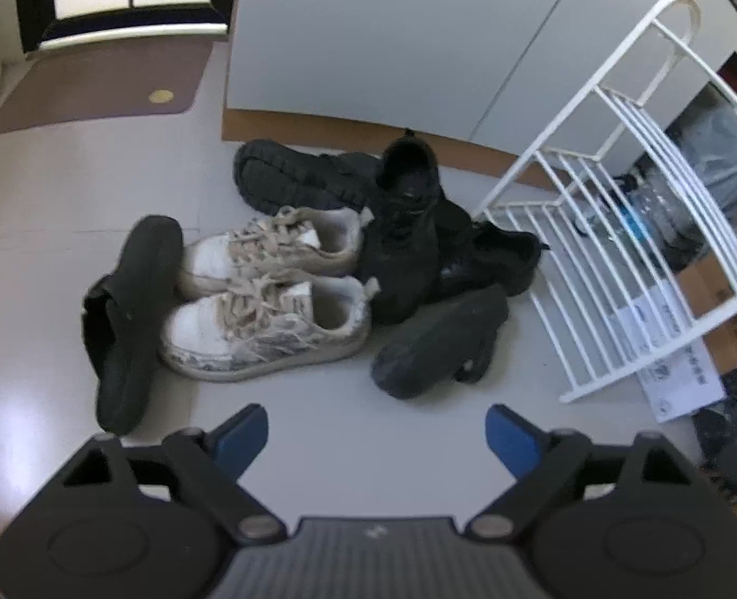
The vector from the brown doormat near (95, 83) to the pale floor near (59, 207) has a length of 16 inches.
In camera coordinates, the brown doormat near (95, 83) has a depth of 26 inches.
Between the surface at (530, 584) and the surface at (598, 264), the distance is 36 inches.
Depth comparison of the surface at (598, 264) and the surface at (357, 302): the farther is the surface at (598, 264).
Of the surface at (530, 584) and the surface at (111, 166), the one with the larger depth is the surface at (111, 166).
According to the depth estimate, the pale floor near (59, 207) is 19 inches from the camera.
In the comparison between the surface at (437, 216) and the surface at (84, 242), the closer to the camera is the surface at (84, 242).
